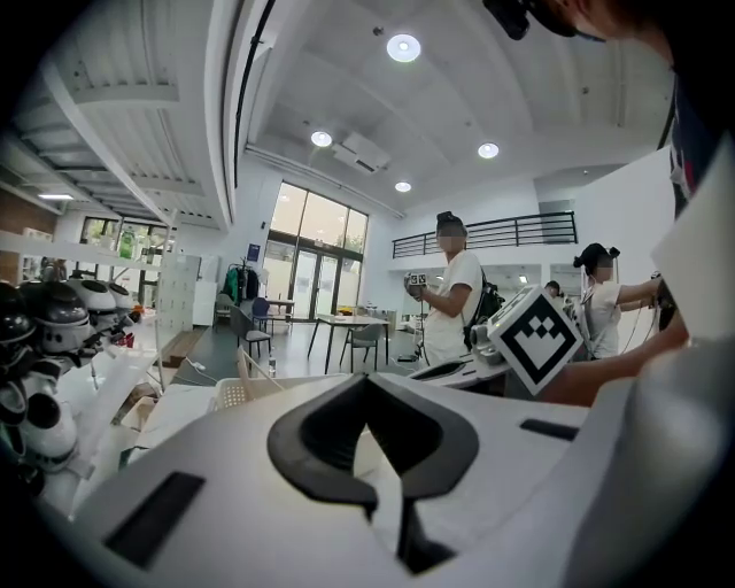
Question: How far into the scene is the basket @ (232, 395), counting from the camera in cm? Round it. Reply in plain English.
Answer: From the viewpoint of this photo, the basket @ (232, 395) is 34 cm away.

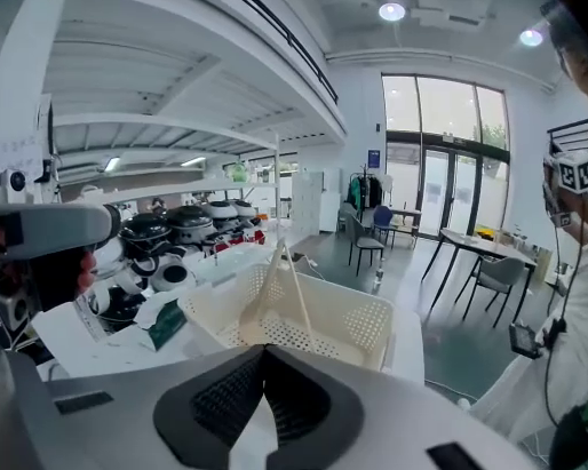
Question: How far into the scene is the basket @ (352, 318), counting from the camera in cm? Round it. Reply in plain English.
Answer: From the viewpoint of this photo, the basket @ (352, 318) is 36 cm away.

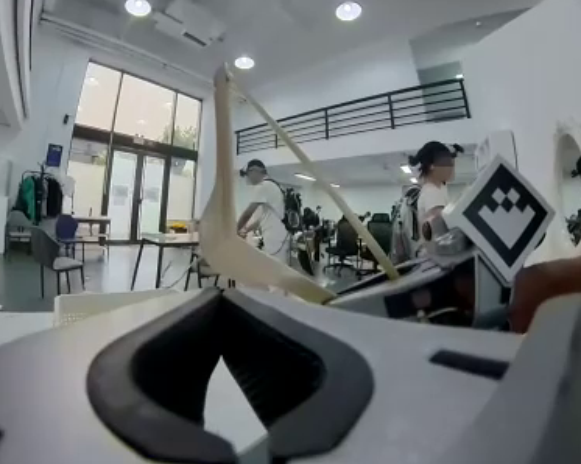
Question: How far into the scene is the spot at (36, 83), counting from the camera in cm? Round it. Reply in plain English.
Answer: From the viewpoint of this photo, the spot at (36, 83) is 220 cm away.

